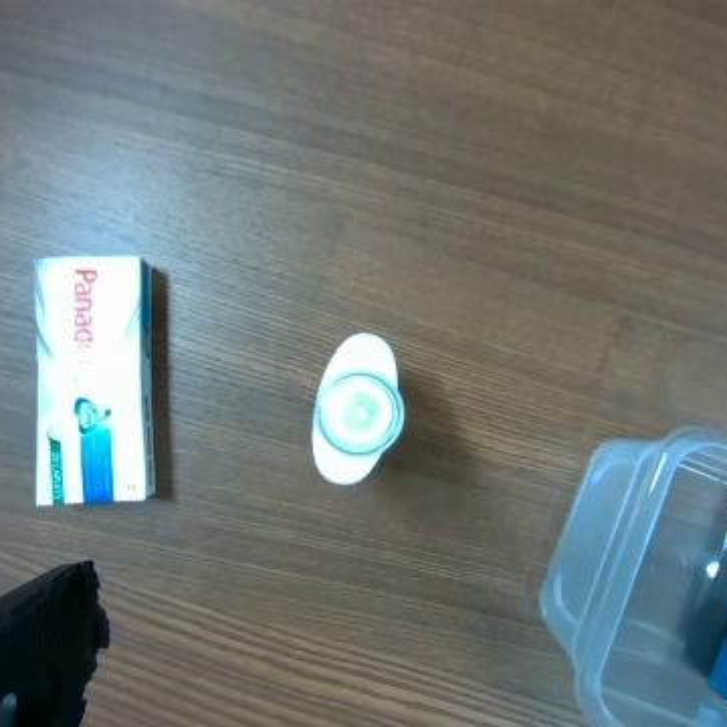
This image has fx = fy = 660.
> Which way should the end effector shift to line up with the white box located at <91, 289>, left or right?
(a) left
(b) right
(a) left
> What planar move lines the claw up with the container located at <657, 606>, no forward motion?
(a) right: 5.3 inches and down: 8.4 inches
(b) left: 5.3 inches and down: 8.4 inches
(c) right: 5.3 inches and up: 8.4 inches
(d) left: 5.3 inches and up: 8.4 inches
(a) right: 5.3 inches and down: 8.4 inches
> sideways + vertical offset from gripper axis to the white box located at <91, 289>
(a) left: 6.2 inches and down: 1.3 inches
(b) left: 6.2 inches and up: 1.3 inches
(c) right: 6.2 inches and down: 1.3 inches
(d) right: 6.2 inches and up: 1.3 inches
(a) left: 6.2 inches and down: 1.3 inches
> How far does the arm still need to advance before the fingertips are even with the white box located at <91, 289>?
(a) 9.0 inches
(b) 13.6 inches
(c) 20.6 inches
(a) 9.0 inches
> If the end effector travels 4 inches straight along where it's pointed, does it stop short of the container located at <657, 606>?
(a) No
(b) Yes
(b) Yes
